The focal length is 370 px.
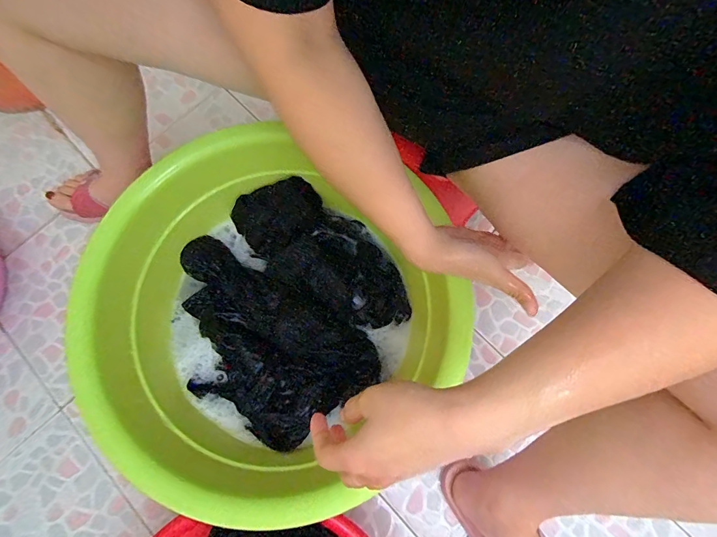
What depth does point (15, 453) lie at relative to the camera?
1.920ft

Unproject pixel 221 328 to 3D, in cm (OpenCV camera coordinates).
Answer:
(-21.1, 9.3, 57.2)

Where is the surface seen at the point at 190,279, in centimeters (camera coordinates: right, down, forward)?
(-26.9, 1.7, 59.7)

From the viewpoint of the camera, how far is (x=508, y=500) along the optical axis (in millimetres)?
478

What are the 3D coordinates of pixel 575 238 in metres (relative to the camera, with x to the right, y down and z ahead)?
(0.195, -0.027, 0.335)

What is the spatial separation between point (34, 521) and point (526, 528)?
0.713 metres

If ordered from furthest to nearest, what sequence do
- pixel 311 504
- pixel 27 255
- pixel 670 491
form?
pixel 27 255 → pixel 311 504 → pixel 670 491

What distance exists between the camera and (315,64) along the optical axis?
281 mm

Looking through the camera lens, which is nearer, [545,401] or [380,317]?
[545,401]

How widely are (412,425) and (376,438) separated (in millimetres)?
28

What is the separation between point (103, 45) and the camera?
34.1 cm

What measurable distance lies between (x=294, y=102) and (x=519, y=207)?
0.797 ft

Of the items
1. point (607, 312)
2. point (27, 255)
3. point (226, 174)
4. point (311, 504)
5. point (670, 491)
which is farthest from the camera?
point (27, 255)

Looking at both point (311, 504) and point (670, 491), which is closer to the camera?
point (670, 491)

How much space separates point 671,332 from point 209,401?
544 mm

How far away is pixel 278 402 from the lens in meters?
0.546

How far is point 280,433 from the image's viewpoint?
52.3 centimetres

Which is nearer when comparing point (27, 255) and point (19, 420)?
point (19, 420)

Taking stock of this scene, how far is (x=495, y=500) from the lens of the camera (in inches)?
19.41

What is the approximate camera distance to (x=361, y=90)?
309mm

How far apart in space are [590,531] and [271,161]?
28.78 inches

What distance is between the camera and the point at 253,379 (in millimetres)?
561

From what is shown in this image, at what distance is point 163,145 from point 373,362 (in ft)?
1.921
